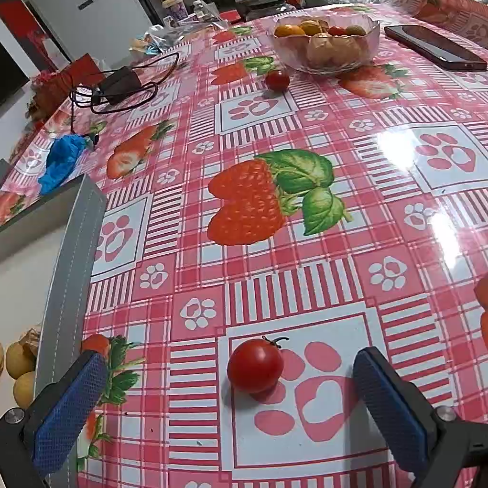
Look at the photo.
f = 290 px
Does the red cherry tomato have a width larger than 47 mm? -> nope
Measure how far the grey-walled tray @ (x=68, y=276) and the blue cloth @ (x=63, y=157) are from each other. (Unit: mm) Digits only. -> 255
